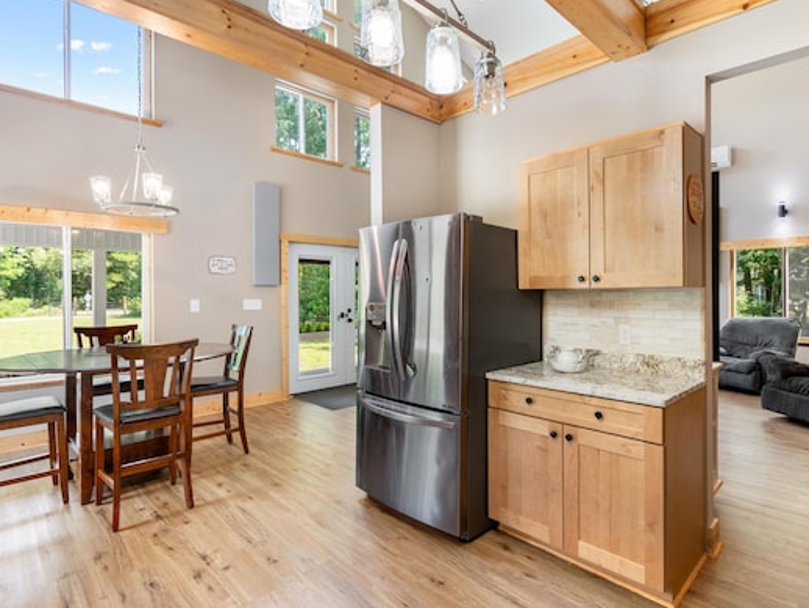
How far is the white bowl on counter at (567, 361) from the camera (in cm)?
243.4
